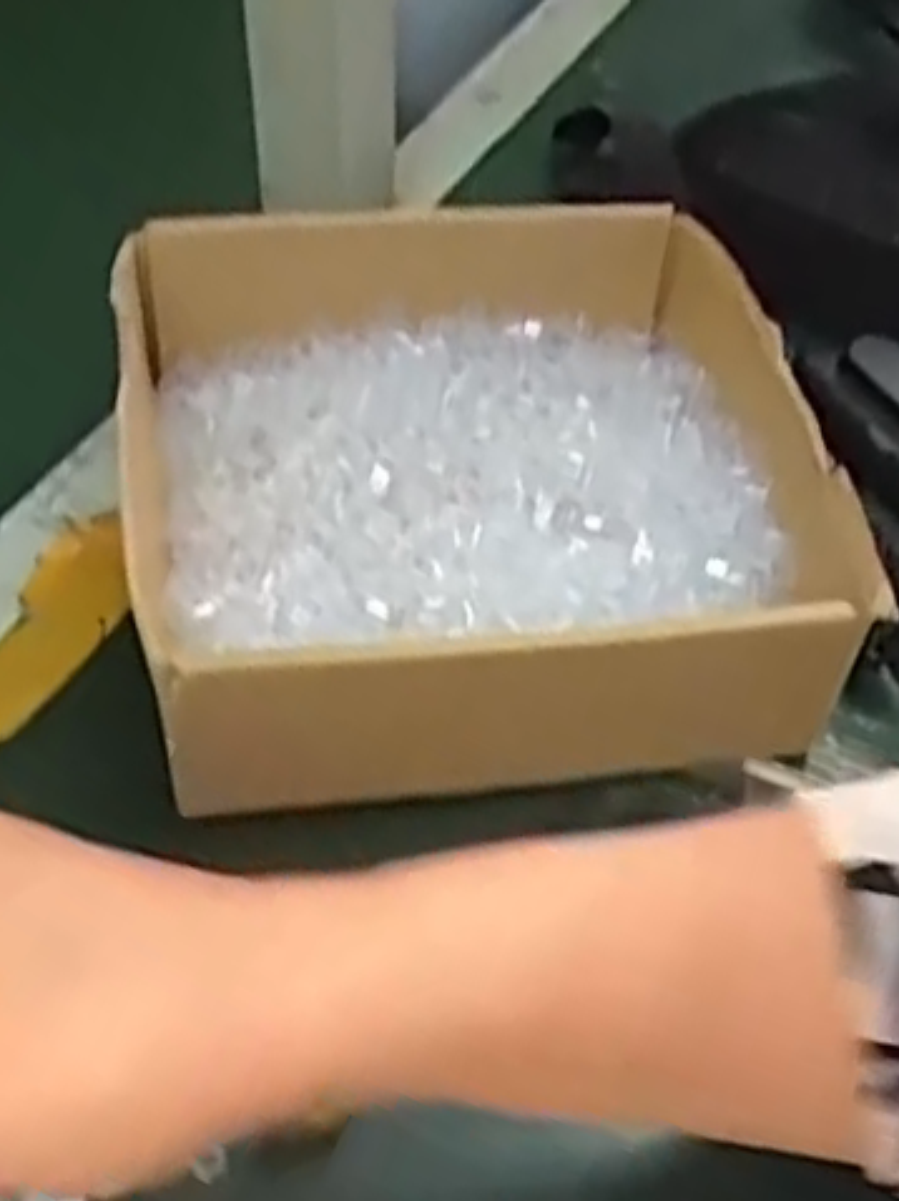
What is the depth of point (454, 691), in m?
0.455
